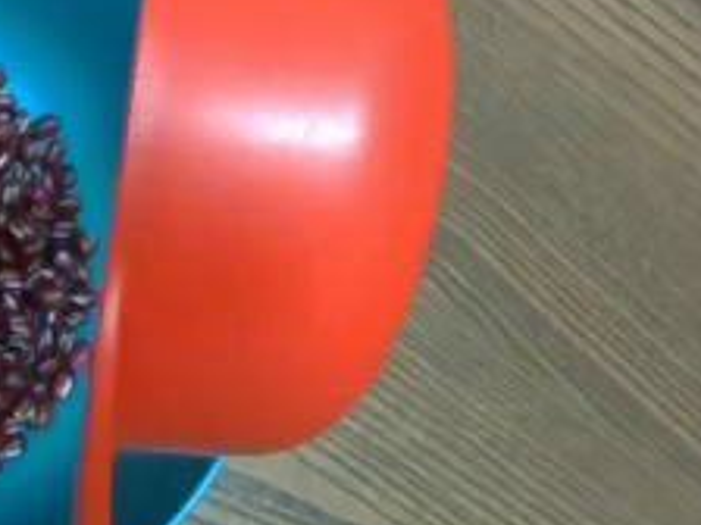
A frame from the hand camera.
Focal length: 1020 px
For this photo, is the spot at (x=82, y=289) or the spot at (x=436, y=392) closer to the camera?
spot at (x=82, y=289)

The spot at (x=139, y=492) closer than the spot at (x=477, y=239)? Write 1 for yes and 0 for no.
1

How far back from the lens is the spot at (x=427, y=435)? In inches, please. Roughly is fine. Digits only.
14

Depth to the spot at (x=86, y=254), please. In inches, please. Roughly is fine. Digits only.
10

